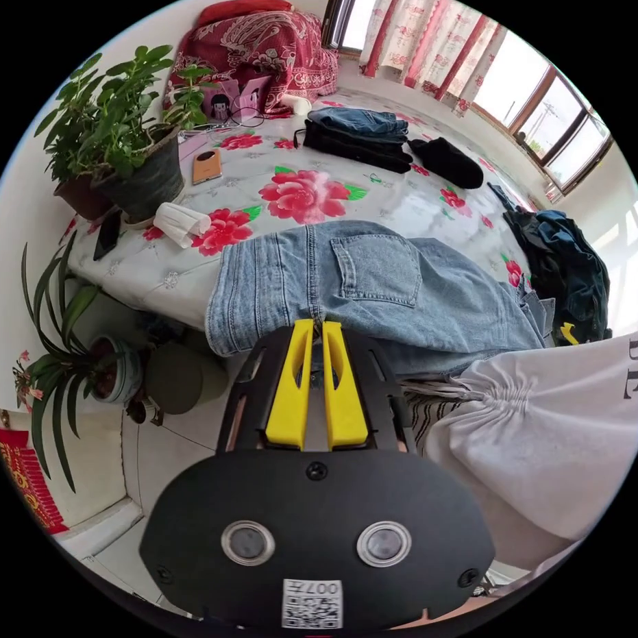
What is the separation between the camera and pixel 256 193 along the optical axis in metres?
0.422

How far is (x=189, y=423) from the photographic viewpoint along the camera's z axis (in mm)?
1027

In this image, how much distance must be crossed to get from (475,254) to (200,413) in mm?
1662

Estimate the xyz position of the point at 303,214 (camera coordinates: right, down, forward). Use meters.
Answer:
(-0.036, -0.245, 0.417)

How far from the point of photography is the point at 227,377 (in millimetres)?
1108

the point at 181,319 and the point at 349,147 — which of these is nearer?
the point at 181,319

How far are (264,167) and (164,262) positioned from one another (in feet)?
1.282

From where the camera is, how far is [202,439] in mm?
1007

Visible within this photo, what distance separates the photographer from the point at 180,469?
0.889m

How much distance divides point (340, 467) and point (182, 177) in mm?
666

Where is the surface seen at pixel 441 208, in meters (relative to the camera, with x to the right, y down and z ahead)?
(0.428, -0.389, 0.530)

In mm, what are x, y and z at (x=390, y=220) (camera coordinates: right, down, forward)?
(189, -264, 456)

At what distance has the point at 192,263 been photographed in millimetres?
339

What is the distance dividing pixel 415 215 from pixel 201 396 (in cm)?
108.0

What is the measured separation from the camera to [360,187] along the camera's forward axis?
480 mm

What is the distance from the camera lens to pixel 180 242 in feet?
1.077

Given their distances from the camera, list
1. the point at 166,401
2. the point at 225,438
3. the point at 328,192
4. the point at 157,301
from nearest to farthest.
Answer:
the point at 225,438 → the point at 157,301 → the point at 328,192 → the point at 166,401

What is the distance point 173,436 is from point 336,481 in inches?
62.54

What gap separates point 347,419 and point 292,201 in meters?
0.495

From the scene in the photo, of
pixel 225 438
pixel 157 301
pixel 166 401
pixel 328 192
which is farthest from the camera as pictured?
pixel 166 401

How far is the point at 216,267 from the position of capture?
34.6 centimetres

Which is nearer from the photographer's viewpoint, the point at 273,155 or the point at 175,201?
the point at 175,201

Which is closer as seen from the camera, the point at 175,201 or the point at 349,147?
the point at 175,201
